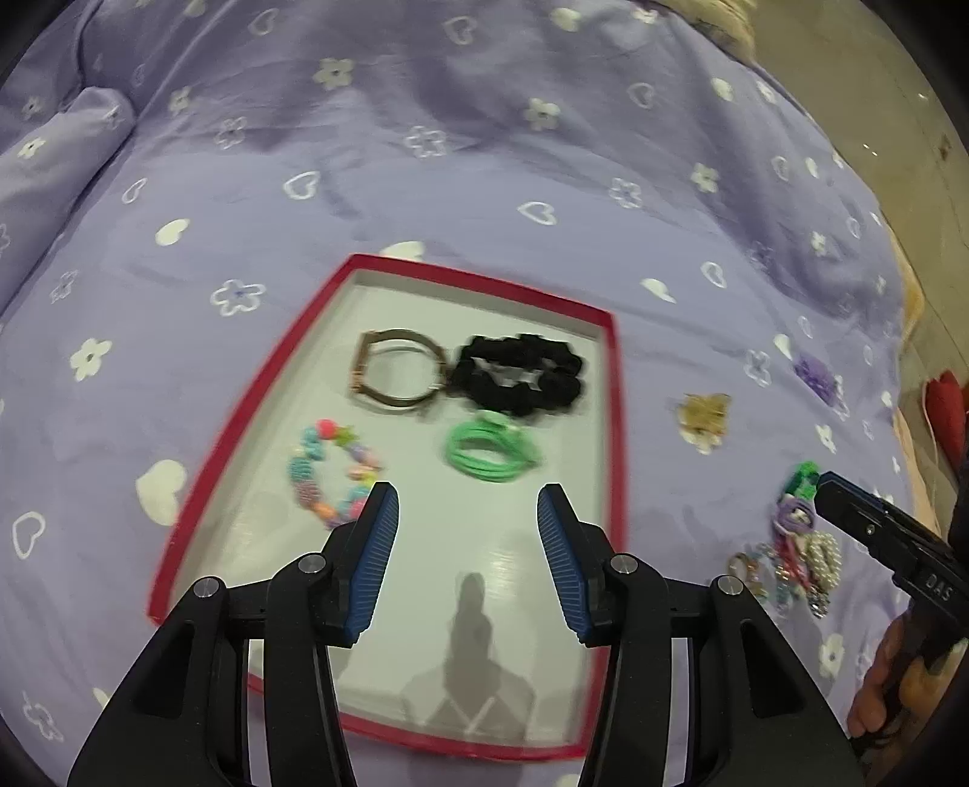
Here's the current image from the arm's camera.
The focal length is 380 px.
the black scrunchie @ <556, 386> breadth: 2.0 inches
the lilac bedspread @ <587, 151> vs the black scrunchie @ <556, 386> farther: the lilac bedspread
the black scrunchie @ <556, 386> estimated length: 3.3 inches
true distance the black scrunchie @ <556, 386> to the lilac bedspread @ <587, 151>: 12.9 inches
